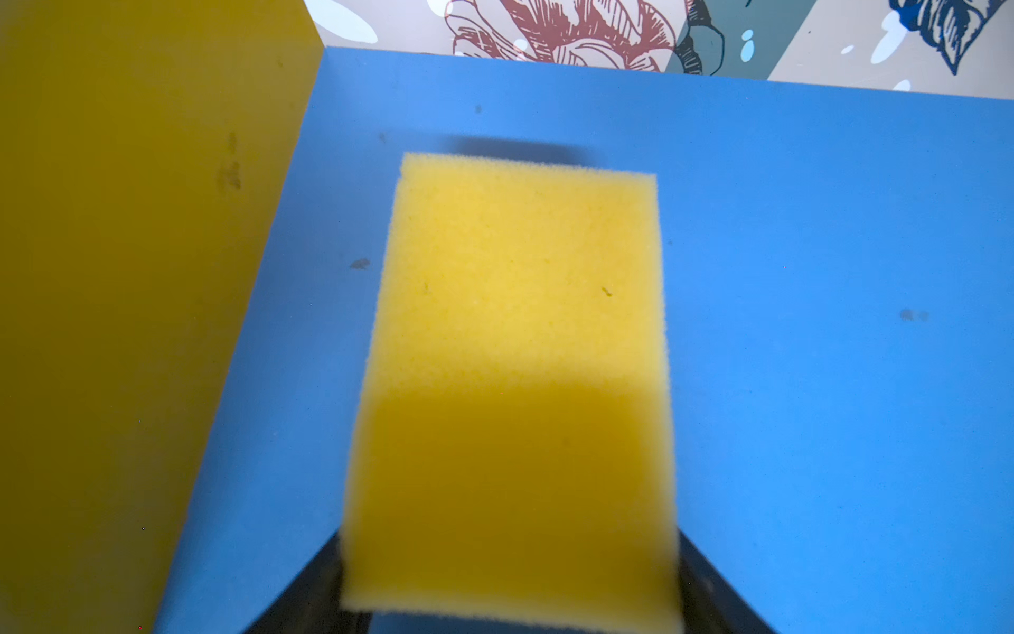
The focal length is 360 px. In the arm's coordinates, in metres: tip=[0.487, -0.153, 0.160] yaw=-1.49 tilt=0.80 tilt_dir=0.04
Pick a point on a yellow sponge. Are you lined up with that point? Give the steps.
Yellow sponge: at (515, 385)
Where the gripper would land if lowered vertically: (501, 515)
Offset right in the picture ≈ 0.001 m
Offset up in the picture ≈ 0.028 m
Picture right, in the arm's axes = (cos(yaw), sin(yaw)) = (cos(-1.49), sin(-1.49)) = (0.081, -0.997)
Picture up, in the arm's axes = (-sin(yaw), cos(yaw)) = (0.997, 0.081)
Move = offset right · picture right + offset up · picture up = 0.001 · (0.081, -0.997) + 0.028 · (0.997, 0.081) = (0.028, 0.001) m
Goal = tip + move = (0.487, -0.153) + (0.028, 0.001) = (0.515, -0.152) m
Length of the move = √(0.028² + 0.001²) = 0.028 m
Lined up (within 0.02 m)? 0.028 ≥ 0.02, so no
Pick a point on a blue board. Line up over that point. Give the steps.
Blue board: at (824, 329)
Where the gripper would land if lowered vertically: (501, 515)
Offset right in the picture ≈ 0.105 m
Offset up in the picture ≈ 0.049 m
Picture right, in the arm's axes = (cos(yaw), sin(yaw)) = (cos(-1.49), sin(-1.49)) = (0.081, -0.997)
Picture up, in the arm's axes = (-sin(yaw), cos(yaw)) = (0.997, 0.081)
Move = offset right · picture right + offset up · picture up = 0.105 · (0.081, -0.997) + 0.049 · (0.997, 0.081) = (0.057, -0.101) m
Goal = tip + move = (0.487, -0.153) + (0.057, -0.101) = (0.544, -0.254) m
Length of the move = √(0.057² + (-0.101)²) = 0.116 m
Lined up to begin with (within 0.02 m)? 0.116 ≥ 0.02, so no
